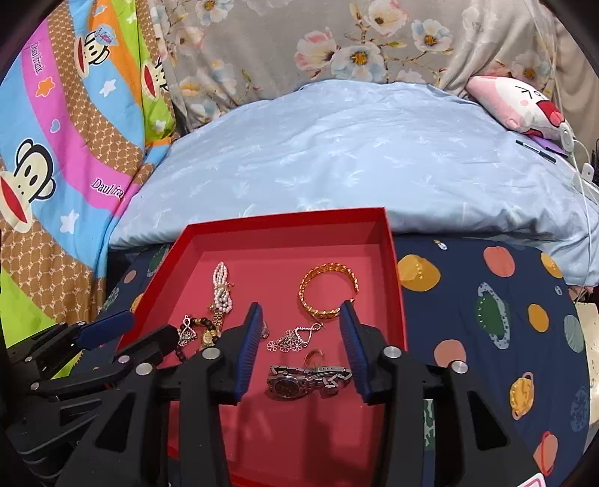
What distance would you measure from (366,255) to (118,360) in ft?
0.763

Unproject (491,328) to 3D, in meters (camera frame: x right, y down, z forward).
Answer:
(0.173, 0.069, 0.149)

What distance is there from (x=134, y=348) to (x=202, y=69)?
1.103 meters

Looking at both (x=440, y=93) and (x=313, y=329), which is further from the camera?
(x=440, y=93)

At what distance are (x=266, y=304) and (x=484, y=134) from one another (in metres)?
0.629

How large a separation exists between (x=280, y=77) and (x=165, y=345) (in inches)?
40.17

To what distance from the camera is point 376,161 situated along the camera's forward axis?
324 mm

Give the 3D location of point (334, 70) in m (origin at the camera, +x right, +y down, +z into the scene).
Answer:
(0.134, -0.732, 0.718)

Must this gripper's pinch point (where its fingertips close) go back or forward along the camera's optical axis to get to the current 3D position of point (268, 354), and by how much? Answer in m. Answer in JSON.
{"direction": "forward", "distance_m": 0.057}

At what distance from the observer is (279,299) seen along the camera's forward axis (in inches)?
8.89

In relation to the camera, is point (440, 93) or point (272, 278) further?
point (440, 93)

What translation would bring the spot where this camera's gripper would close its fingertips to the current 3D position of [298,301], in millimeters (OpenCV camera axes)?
(-3, 11, 91)

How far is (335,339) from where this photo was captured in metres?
0.185

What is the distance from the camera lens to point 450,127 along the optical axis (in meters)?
0.424

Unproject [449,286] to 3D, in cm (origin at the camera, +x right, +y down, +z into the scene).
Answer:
(14.5, 3.3, 19.2)

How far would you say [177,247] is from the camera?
255 millimetres

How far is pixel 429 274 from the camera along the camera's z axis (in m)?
0.207

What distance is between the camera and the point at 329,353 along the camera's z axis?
0.177m

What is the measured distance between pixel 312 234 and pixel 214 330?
14.3 cm

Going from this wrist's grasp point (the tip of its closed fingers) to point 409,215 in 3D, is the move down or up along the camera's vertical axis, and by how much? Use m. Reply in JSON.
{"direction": "up", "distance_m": 0.077}

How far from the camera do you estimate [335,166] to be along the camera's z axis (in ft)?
1.078

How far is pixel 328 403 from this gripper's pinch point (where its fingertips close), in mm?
81

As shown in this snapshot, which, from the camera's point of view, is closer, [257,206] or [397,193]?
[397,193]

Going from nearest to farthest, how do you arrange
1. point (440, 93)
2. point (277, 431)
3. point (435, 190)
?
point (277, 431), point (435, 190), point (440, 93)

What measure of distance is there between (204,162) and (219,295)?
0.367 meters

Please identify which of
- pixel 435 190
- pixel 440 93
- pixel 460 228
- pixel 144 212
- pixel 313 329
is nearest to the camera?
pixel 313 329

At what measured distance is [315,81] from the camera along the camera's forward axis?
2.532 ft
